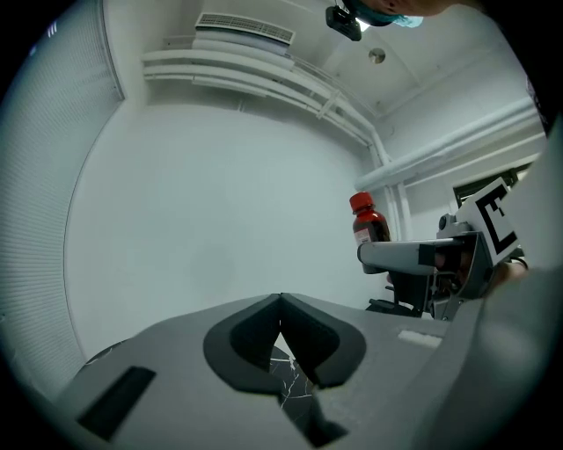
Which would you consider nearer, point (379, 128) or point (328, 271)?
point (328, 271)

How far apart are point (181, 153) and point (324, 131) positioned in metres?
2.050

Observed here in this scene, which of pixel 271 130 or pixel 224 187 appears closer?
pixel 224 187

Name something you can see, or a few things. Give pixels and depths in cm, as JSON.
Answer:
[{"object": "bottle", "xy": [370, 221], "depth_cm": 14.4}]

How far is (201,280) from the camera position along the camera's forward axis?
2.704 ft

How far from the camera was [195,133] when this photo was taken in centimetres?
100.4

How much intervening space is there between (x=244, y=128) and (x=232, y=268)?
4.661 ft

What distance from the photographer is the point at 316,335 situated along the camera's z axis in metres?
0.062

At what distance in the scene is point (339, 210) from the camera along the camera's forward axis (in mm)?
1567

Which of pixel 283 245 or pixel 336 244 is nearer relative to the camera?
pixel 283 245

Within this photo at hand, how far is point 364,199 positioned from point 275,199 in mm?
1099

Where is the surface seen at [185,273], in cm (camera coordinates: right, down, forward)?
(-68.0, 34.3, 78.6)

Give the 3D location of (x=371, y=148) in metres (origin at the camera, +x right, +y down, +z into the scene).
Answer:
(1.539, -1.311, 1.830)

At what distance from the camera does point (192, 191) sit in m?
0.921

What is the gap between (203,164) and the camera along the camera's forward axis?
0.994 metres

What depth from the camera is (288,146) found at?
1438 mm

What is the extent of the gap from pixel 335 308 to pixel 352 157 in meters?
2.617

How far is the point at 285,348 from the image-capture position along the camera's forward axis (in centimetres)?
83.3
